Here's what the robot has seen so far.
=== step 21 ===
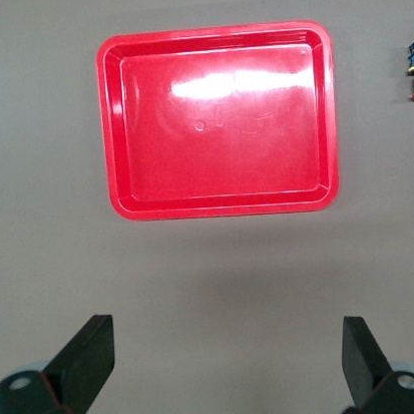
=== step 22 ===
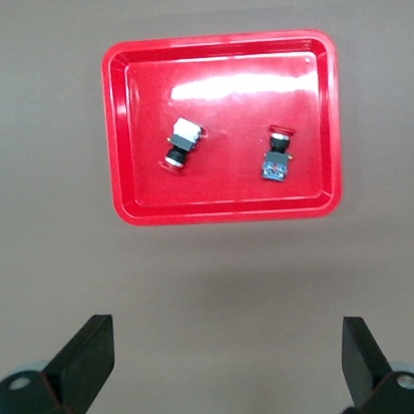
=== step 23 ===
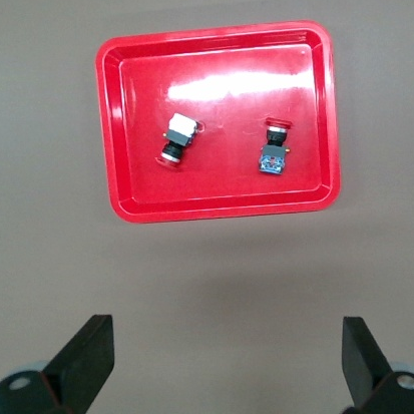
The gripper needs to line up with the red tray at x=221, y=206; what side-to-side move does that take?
left 37 millimetres
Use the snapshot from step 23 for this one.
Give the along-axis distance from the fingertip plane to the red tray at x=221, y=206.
397 millimetres
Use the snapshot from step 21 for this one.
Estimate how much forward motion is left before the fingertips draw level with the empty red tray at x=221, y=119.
418 millimetres
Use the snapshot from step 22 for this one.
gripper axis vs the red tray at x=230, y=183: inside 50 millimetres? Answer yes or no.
yes
